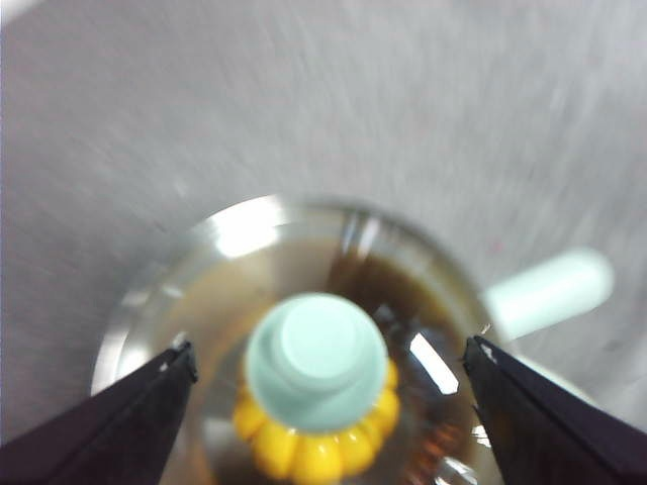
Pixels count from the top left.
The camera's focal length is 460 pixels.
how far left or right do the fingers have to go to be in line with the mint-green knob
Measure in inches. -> 0.2 inches to the left or so.
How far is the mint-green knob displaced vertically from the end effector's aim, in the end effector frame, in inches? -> About 0.5 inches down.
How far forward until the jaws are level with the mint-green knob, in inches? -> 0.5 inches along the approach axis.
